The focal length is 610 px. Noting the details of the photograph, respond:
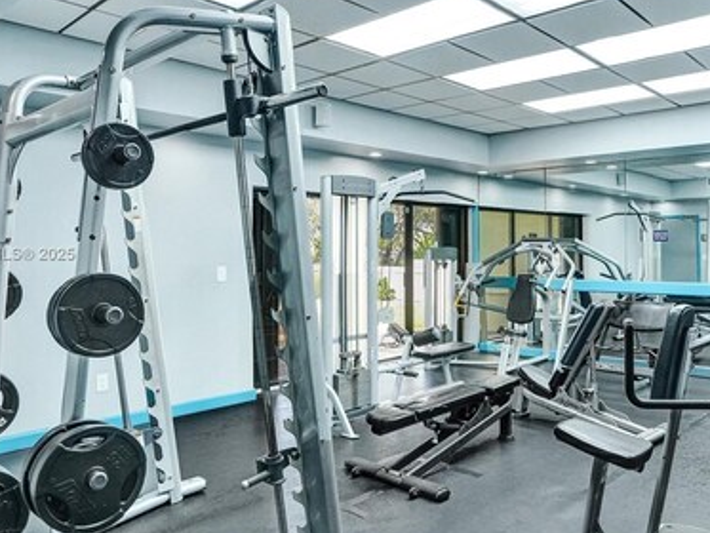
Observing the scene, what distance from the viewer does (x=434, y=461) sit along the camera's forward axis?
11.7 feet

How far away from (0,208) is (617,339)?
19.2 feet

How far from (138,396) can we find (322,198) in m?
2.04

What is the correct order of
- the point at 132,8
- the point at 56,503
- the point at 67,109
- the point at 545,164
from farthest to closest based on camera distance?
the point at 545,164
the point at 132,8
the point at 67,109
the point at 56,503

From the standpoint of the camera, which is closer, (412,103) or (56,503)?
(56,503)

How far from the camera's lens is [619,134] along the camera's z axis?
6.00m

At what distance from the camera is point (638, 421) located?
14.6 feet

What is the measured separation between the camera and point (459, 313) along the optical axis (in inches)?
301

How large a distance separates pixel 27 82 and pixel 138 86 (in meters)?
2.02

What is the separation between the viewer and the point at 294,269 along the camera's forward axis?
2.27 meters

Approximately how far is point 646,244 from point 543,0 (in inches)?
184

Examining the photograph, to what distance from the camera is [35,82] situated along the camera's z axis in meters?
2.57

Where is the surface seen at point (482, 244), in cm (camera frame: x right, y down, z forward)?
(170, -29, 791)

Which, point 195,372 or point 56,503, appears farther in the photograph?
point 195,372

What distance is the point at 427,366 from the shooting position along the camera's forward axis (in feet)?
21.6

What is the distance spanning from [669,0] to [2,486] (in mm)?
3927

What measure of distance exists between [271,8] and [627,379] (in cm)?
183

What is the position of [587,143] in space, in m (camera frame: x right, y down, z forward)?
(2.50, -1.32, 6.30)

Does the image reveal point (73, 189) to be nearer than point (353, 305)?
Yes

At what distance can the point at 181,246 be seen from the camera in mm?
5235

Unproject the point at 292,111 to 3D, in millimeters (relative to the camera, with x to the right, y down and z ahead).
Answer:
(-218, -568, 2287)

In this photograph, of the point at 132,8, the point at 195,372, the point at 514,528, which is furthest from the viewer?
the point at 195,372

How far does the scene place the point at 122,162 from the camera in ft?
5.87
